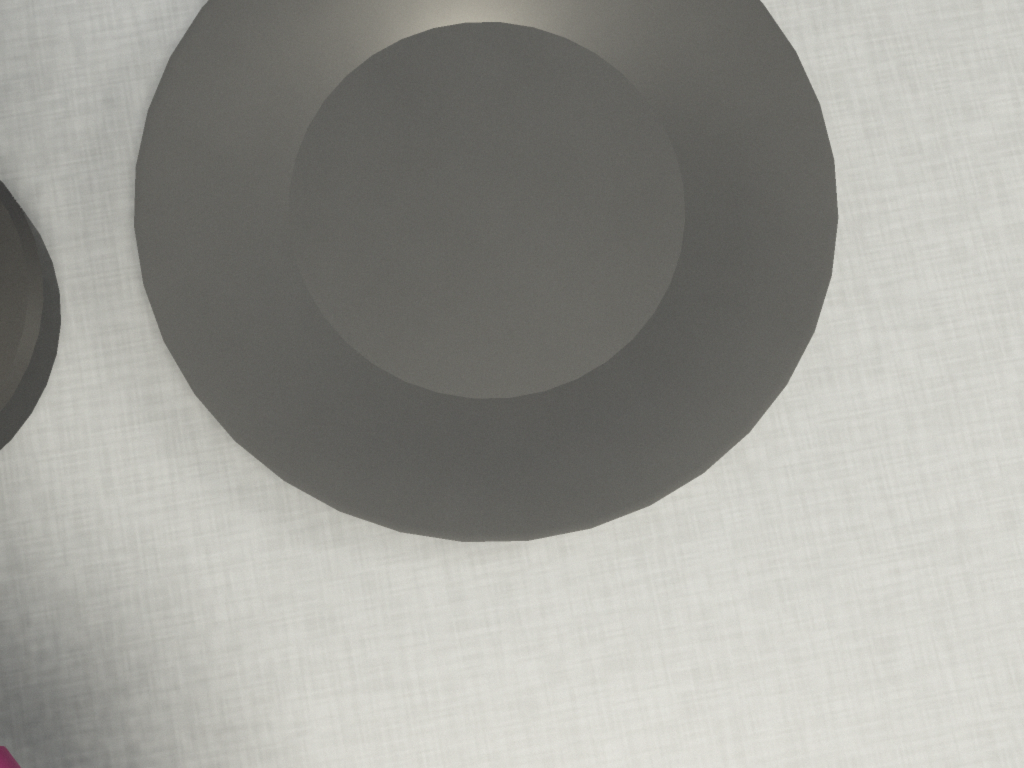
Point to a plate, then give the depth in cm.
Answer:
[486, 247], 61.7 cm

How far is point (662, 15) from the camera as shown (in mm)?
632

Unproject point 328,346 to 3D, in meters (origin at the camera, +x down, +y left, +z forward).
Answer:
(-0.013, 0.064, 0.605)

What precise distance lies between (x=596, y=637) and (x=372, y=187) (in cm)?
17.8

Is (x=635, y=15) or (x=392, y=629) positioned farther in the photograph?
(x=635, y=15)

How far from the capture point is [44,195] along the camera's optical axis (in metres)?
0.620

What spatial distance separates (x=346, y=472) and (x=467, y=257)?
0.296 ft

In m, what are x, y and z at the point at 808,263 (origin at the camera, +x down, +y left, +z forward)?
(-0.042, -0.104, 0.607)

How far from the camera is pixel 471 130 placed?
62.7 centimetres

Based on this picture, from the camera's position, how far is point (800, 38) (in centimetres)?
64.4

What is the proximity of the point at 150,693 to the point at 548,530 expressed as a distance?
0.473ft

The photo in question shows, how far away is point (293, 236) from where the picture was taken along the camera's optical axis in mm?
616

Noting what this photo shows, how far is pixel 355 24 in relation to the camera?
2.069ft

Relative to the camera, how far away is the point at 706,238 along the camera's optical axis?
0.618m

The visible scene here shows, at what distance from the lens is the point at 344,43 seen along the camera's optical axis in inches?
24.80

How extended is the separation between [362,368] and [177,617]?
10.6cm
